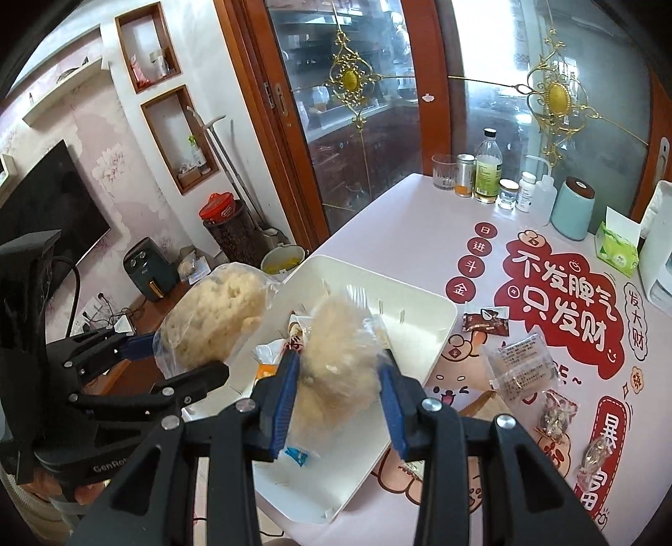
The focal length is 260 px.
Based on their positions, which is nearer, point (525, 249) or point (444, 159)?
point (525, 249)

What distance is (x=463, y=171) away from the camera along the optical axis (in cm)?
56.0

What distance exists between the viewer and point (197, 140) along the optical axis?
3.802 feet

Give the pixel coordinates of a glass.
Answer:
(444, 171)

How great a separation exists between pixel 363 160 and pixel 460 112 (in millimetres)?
444

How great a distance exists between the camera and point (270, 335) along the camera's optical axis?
0.38 m

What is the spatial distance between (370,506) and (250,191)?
1.54 metres

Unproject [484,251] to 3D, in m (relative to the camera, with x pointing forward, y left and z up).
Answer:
(0.464, -0.302, 0.077)

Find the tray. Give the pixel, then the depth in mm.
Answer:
[420, 303], 341 mm

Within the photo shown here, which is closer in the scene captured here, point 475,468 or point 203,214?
point 475,468

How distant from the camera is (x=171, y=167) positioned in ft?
3.54

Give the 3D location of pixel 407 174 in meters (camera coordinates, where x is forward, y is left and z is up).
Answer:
(0.811, -0.244, 0.399)

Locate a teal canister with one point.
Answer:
(573, 208)

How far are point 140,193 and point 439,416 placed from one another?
1.60 meters

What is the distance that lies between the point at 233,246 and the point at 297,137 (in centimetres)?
67.2

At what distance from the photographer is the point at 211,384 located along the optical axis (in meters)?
0.14

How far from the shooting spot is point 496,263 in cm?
43.5

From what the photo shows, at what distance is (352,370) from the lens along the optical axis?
91mm

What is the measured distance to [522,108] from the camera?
39.3cm

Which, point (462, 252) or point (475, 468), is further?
point (462, 252)
